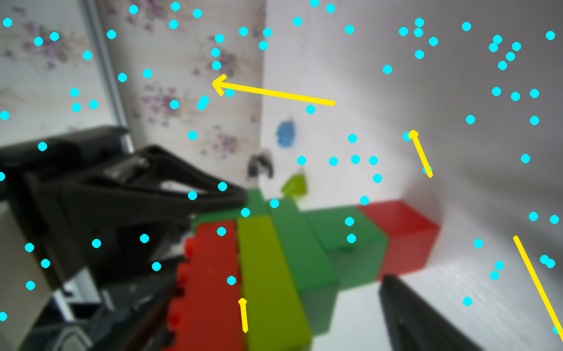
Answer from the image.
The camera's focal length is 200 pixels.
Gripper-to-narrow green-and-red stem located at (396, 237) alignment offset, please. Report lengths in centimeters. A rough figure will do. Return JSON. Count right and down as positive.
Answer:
{"right_cm": 6, "down_cm": -1}
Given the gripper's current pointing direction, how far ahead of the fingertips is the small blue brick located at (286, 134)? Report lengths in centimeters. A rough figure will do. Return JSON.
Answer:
{"answer_cm": 26}
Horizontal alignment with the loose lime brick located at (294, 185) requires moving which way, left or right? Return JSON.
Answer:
{"answer": "right"}
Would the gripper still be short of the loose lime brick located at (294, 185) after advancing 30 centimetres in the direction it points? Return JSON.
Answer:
{"answer": false}
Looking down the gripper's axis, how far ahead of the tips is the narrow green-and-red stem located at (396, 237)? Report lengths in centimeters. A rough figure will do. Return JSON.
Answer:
{"answer_cm": 2}
